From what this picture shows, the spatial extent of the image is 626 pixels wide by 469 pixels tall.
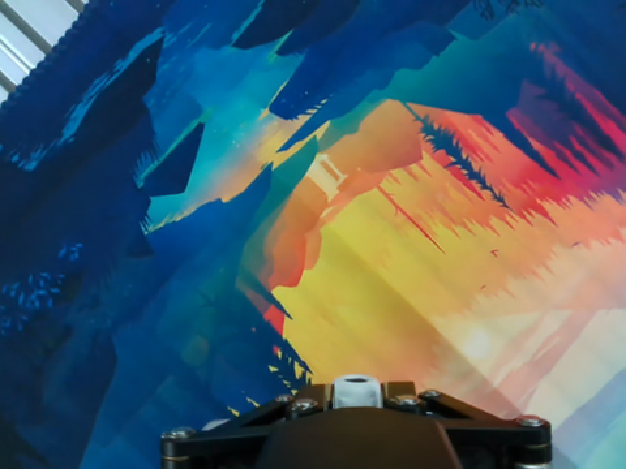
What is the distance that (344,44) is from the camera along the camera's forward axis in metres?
0.489

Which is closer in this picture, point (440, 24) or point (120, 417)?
point (440, 24)

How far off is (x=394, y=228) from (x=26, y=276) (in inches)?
12.30

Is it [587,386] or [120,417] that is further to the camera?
[120,417]

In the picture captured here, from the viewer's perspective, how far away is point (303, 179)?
495 millimetres

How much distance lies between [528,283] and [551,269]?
22mm

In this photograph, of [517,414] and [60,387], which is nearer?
[517,414]

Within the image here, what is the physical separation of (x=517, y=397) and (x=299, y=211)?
241mm

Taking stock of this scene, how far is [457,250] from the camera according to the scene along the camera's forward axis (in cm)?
48.6

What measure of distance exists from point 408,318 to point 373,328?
0.031 metres

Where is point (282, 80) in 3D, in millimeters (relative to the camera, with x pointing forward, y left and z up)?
(494, 25, 128)

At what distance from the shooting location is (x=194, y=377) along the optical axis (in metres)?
0.508

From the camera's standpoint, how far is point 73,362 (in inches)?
20.31

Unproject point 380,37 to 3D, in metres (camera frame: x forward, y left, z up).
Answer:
(0.486, -0.055, 0.163)

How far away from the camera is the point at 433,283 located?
1.601 feet

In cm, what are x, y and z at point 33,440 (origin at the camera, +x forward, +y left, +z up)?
(51.9, 23.6, -17.5)

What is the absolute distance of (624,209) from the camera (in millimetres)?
473

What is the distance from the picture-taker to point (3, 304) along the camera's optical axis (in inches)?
20.47

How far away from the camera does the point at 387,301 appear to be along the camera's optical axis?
1.613 feet

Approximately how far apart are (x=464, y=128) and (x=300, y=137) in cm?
13.7

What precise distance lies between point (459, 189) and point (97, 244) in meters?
0.308
